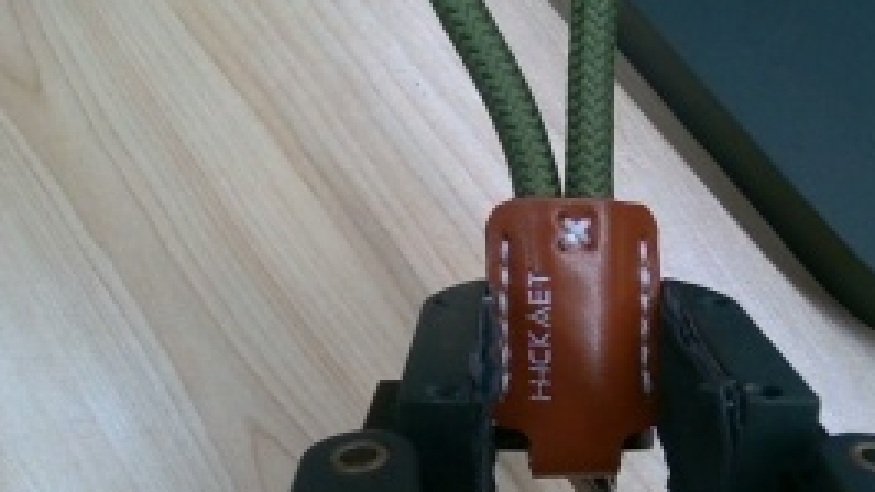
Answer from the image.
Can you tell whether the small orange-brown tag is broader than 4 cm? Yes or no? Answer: no
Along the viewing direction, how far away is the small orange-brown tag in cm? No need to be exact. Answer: 9
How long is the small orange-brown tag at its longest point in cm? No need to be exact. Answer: 4
